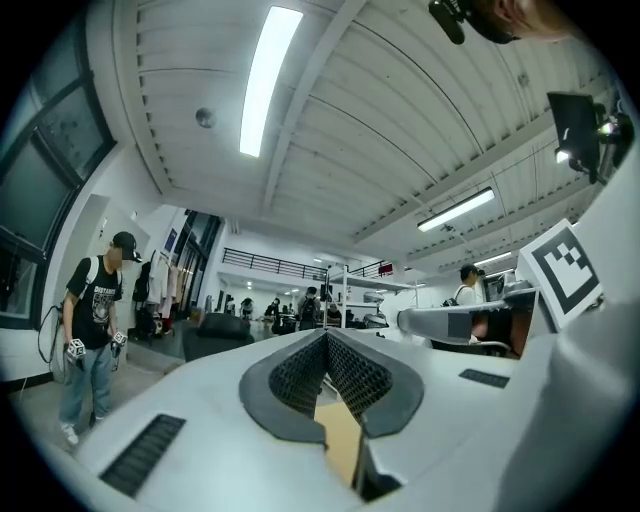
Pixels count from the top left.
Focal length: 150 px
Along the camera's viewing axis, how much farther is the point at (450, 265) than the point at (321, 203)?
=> Around 1.89 m.
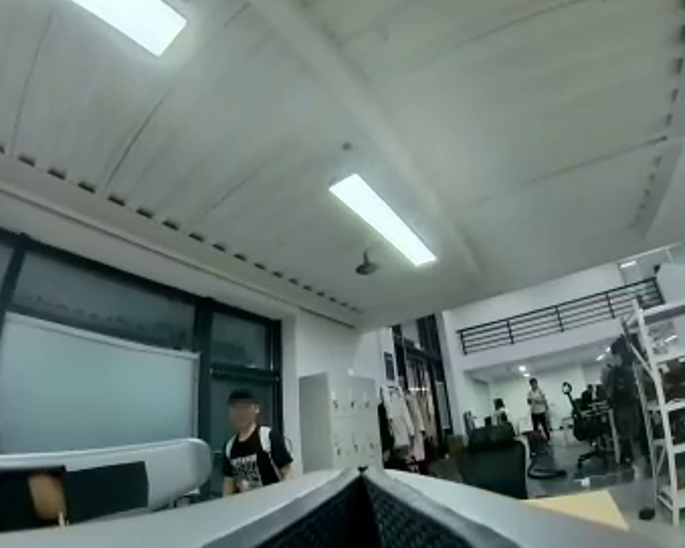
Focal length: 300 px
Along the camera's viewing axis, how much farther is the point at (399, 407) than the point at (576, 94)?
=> Around 2.40 m.
